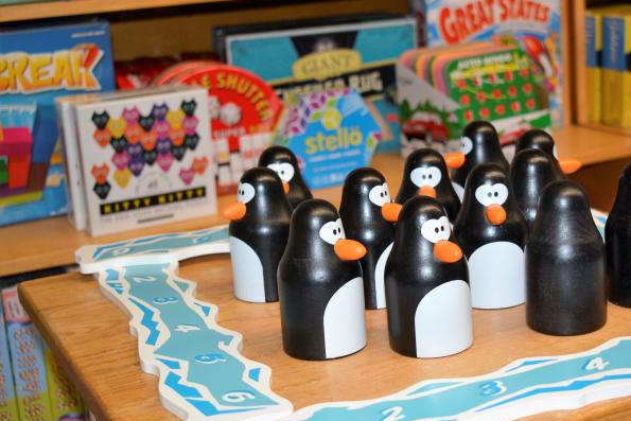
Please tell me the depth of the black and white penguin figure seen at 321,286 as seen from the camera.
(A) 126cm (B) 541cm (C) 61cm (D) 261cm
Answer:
(A)
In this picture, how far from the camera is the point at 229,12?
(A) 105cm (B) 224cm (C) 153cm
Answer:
(B)
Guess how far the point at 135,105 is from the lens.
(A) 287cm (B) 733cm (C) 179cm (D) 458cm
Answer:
(C)
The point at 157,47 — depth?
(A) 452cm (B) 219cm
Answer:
(B)
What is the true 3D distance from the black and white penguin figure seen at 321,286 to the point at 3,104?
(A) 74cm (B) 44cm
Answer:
(A)
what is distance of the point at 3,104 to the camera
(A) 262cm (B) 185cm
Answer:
(B)
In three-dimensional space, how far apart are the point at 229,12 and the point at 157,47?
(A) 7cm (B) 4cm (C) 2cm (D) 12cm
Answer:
(D)
